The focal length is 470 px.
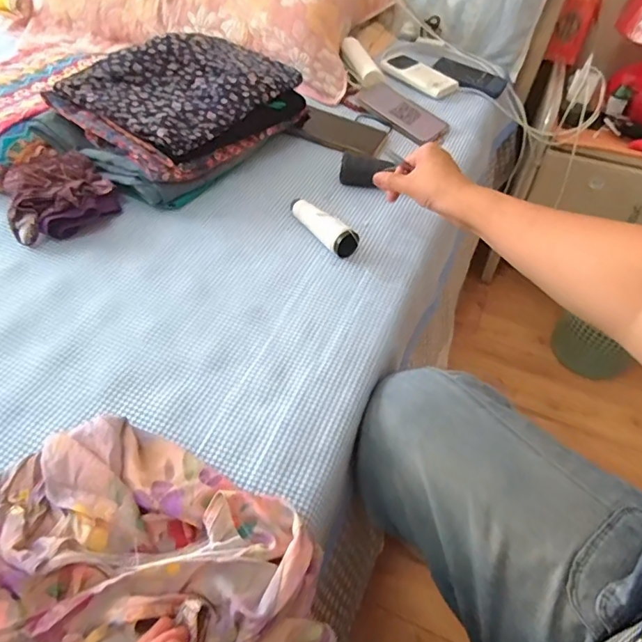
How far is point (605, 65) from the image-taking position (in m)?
1.200

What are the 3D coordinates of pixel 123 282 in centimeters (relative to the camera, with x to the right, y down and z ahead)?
(-22.7, -4.5, 54.6)

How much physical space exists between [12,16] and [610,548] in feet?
4.345

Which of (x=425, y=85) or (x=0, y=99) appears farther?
(x=425, y=85)

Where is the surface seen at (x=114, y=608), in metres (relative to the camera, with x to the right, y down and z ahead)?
(-0.134, 0.187, 0.308)

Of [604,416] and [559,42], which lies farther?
[559,42]

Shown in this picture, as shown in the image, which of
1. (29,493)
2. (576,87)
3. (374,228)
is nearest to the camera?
(29,493)

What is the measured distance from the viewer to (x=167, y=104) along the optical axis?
2.085 ft

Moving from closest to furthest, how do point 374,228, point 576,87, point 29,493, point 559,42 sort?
point 29,493 → point 374,228 → point 576,87 → point 559,42

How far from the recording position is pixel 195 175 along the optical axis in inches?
25.00

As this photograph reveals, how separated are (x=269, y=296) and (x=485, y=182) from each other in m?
0.759

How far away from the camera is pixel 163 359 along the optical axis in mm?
491

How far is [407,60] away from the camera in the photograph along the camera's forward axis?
930 mm

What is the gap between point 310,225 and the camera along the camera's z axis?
2.003 ft

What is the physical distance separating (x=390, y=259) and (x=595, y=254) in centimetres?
25.5

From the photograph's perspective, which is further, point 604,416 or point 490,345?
point 490,345

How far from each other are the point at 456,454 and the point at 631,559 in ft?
0.522

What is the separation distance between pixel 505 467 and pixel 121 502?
0.326 m

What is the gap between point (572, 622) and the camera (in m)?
0.389

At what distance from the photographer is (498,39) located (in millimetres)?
1005

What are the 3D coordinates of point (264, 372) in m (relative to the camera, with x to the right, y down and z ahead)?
(-0.058, 0.054, 0.489)

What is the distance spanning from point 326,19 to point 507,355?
0.838 meters

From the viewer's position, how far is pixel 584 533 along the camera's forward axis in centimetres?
39.8
